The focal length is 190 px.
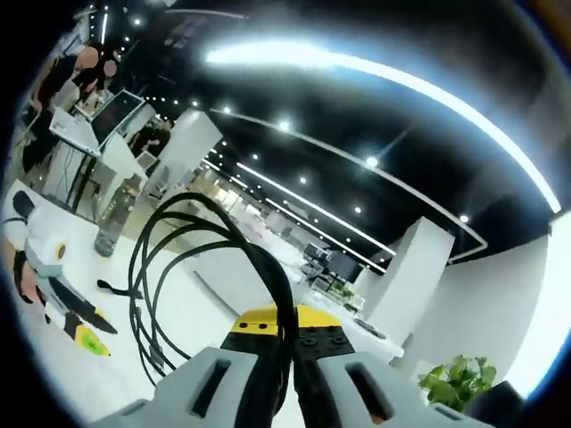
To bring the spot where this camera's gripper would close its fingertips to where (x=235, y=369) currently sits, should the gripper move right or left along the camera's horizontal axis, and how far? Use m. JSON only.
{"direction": "left", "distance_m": 0.031}

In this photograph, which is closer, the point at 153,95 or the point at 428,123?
the point at 428,123

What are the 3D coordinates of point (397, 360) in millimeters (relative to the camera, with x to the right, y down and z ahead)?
(1917, 2722, 2306)

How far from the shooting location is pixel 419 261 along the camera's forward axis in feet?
7.515

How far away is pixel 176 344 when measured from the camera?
0.934 feet

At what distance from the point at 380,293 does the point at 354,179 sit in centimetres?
214.1

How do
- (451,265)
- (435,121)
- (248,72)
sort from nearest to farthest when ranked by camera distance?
(435,121) < (248,72) < (451,265)

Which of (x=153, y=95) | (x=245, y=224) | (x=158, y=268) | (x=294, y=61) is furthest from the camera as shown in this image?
(x=153, y=95)

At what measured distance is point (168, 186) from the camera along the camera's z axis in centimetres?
370.8

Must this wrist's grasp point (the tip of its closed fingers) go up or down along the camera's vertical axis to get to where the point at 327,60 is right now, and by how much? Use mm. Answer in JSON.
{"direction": "up", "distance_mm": 1498}

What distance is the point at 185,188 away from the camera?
369.3cm

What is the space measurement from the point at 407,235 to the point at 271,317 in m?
3.497

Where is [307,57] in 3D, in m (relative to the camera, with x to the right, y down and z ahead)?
(0.130, -1.545, 1.380)

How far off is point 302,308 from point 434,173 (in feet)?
9.065

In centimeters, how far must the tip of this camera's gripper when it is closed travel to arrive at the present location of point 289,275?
53.8

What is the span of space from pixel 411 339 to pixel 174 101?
8.240m

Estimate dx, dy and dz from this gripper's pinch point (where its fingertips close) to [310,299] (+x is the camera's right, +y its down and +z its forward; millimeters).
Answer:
(42, 217, 434)

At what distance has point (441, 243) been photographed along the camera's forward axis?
7.522ft

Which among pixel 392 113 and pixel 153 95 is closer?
pixel 392 113

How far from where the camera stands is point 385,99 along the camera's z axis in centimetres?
169.5

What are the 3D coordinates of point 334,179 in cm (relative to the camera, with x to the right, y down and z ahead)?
(85.1, -73.9, 391.9)

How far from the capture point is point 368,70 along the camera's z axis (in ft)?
3.890

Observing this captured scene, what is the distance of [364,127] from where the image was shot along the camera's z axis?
229.5cm

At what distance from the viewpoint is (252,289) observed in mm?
649

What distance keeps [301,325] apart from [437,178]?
2.831 m

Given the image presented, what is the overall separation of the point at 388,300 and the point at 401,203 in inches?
69.96

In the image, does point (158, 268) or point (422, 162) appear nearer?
point (158, 268)
